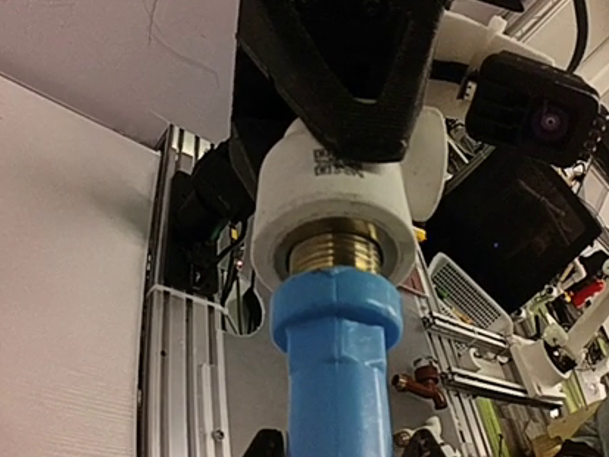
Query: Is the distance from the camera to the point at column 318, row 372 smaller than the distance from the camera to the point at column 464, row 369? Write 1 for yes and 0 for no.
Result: 1
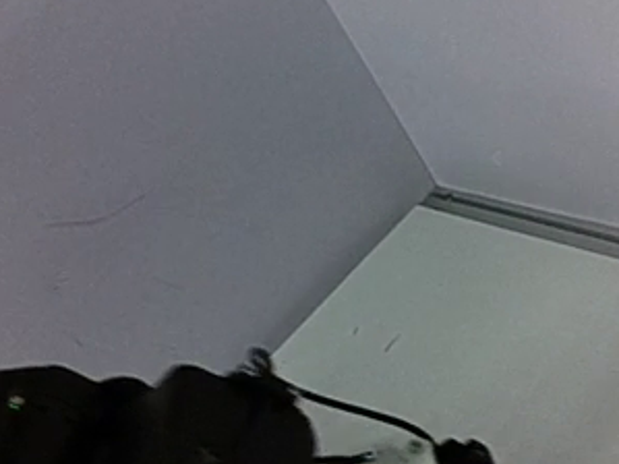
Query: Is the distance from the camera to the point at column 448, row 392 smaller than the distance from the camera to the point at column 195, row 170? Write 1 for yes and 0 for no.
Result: 1
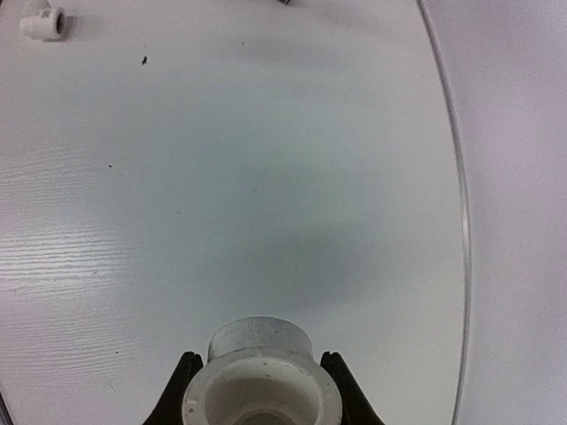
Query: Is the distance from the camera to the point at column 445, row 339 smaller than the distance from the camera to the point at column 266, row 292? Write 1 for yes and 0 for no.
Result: 0
